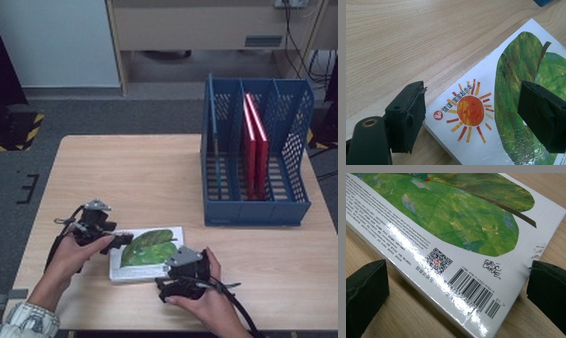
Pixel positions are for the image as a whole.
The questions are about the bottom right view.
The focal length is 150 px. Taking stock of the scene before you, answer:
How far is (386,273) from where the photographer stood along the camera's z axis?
0.254ft

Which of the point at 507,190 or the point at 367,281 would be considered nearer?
the point at 367,281

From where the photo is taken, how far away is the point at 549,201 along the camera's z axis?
0.14 meters

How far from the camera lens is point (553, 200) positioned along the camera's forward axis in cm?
16.4

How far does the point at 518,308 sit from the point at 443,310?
54 mm

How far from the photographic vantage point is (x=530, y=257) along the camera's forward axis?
0.320 feet

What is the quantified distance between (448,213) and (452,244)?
0.03m

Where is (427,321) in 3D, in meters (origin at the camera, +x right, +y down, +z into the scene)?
(-0.018, 0.042, 0.092)

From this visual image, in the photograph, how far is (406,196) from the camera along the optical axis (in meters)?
0.10

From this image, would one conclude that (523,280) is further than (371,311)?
Yes

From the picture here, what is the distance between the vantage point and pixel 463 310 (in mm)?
76

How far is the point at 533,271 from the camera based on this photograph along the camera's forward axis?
8.2 centimetres

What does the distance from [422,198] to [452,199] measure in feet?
0.09

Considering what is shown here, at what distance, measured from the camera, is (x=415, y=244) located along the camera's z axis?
0.09m

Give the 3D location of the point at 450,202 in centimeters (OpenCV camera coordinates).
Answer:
(-0.4, -3.9, 11.2)

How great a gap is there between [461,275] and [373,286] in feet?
0.15

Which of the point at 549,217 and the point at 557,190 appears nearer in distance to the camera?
the point at 549,217
